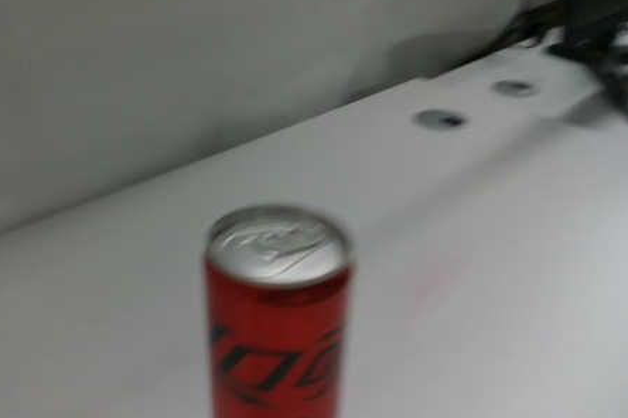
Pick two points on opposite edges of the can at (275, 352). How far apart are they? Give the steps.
Real span ≈ 4.7 cm
Edge pixels: (210, 352), (342, 352)
Apparent span = 342 − 210 = 132 px
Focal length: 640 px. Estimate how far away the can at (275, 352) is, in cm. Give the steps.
Depth = focal length × real span / apparent span = 640 × 4.7 / 132 = 22.8 cm
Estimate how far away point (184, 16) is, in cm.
52.5
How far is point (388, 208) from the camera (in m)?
0.466
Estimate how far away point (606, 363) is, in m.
0.340
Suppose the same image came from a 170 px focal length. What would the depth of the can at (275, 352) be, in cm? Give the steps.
Depth = focal length × real span / apparent span = 170 × 4.7 / 132 = 6.1 cm
